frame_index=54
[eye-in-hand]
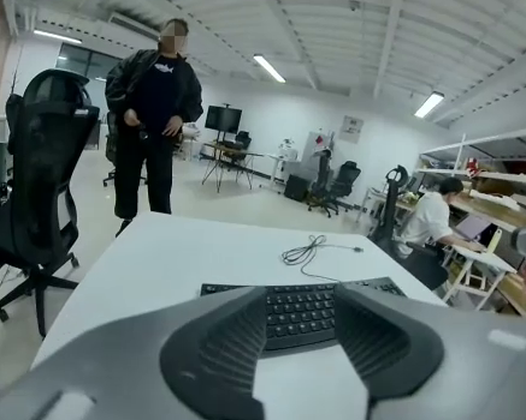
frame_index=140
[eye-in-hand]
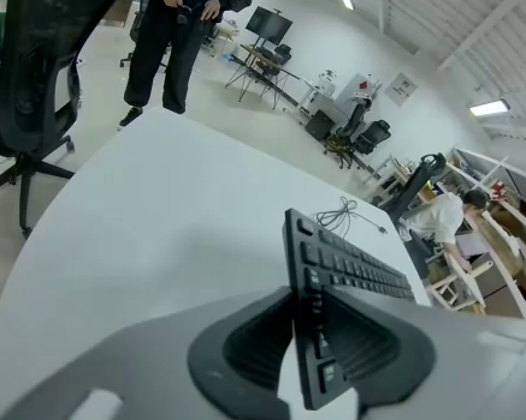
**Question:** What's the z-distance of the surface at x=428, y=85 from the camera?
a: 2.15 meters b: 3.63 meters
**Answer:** a

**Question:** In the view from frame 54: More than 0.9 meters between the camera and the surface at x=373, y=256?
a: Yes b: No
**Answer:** b

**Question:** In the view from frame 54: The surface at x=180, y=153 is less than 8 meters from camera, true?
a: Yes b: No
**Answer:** a

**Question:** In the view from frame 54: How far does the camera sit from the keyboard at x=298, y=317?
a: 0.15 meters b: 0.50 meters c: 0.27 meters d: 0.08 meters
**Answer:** c

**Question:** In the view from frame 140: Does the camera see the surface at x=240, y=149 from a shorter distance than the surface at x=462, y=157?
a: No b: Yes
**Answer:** b

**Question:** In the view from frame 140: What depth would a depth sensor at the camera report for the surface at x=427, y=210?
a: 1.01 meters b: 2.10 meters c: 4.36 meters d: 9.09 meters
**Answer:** a

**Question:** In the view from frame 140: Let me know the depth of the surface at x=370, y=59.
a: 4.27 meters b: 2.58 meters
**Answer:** b

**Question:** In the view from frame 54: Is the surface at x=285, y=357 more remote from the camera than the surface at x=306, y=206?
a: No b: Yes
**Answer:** a

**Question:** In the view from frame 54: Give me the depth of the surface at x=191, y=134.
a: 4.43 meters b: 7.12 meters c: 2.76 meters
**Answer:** a

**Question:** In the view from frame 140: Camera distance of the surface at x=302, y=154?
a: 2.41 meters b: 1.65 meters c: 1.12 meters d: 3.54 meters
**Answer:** a

